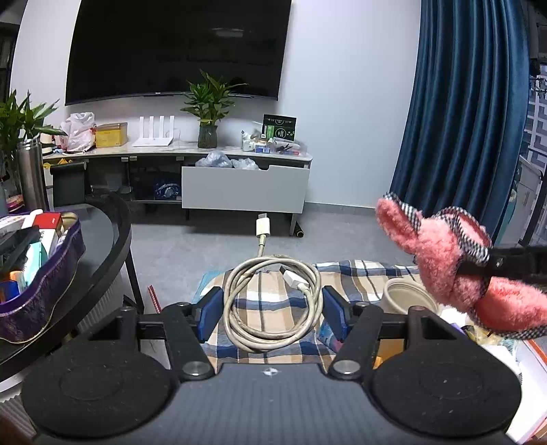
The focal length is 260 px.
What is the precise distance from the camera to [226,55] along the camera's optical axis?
3.975ft

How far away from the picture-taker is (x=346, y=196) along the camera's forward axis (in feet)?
6.077

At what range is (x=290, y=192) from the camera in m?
1.247

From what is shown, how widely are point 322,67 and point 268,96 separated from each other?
16.77 inches

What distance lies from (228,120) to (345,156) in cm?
83.6

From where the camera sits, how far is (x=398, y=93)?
58.20 inches

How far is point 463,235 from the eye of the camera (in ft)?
0.445

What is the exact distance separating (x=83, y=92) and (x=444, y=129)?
2225 millimetres

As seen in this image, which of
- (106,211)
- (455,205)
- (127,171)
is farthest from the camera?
(127,171)

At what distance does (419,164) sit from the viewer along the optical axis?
4.491ft

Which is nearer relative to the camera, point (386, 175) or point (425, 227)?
point (425, 227)

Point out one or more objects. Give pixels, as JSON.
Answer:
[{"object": "coiled beige charging cable", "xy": [239, 284]}, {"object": "purple tin", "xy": [51, 291]}, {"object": "black glass table", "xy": [103, 246]}]

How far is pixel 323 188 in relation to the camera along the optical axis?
179.7cm

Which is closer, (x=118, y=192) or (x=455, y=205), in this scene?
(x=455, y=205)

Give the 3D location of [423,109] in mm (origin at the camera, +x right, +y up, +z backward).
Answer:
(985, 801, -1302)

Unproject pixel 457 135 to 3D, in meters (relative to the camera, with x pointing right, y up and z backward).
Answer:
(1.042, 0.545, -1.072)

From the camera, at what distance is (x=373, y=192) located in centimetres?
185.5

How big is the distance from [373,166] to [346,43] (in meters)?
0.920
